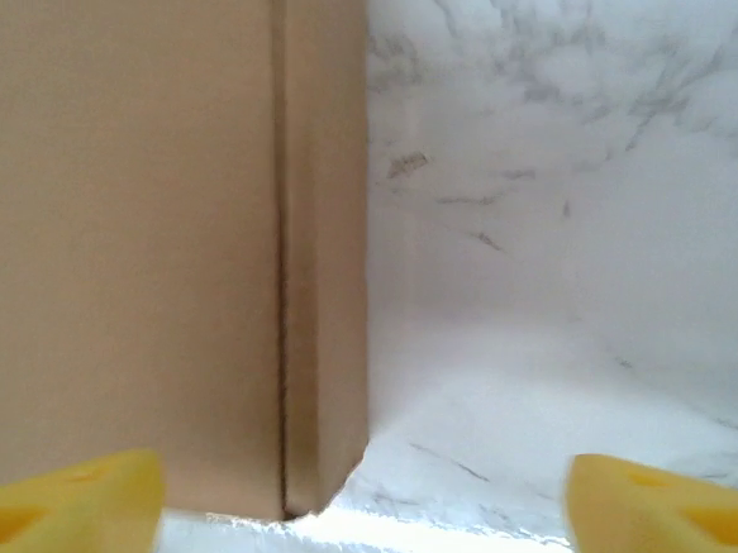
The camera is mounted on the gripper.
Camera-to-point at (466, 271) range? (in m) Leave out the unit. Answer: 0.152
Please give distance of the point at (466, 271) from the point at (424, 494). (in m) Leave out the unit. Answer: 0.071
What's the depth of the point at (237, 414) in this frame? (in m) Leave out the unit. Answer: 0.114
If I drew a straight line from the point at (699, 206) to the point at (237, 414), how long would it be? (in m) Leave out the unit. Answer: 0.132
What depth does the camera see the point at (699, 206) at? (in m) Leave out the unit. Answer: 0.136
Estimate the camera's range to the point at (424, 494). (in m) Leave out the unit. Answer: 0.154
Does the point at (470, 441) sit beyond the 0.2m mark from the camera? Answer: No.
